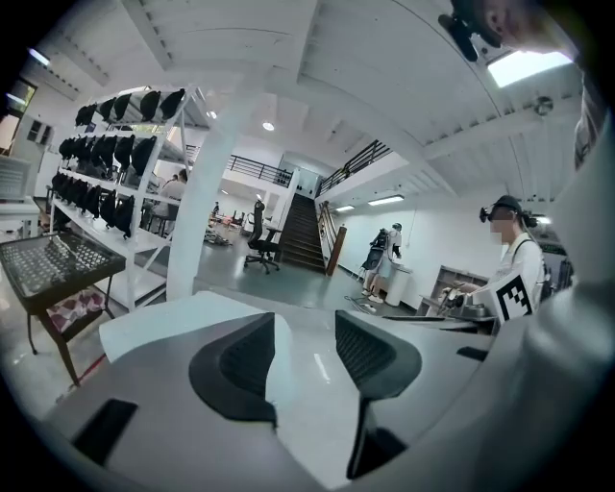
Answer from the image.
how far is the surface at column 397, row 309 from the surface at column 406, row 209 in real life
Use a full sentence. The vector from the surface at column 406, row 209 to the surface at column 397, row 309 has a length of 7.8 ft.
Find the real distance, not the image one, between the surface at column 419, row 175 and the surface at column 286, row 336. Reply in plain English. Straight-line distance, the surface at column 419, row 175 to the surface at column 286, row 336: 10.8 ft.
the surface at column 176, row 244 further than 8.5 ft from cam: nope
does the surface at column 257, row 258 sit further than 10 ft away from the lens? nope
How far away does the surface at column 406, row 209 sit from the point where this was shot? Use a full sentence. The camera depth at the surface at column 406, row 209 is 10.2 ft.
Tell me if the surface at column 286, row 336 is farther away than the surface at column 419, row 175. nope
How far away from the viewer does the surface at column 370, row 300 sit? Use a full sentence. From the look of it, the surface at column 370, row 300 is 7.8 ft from the camera.
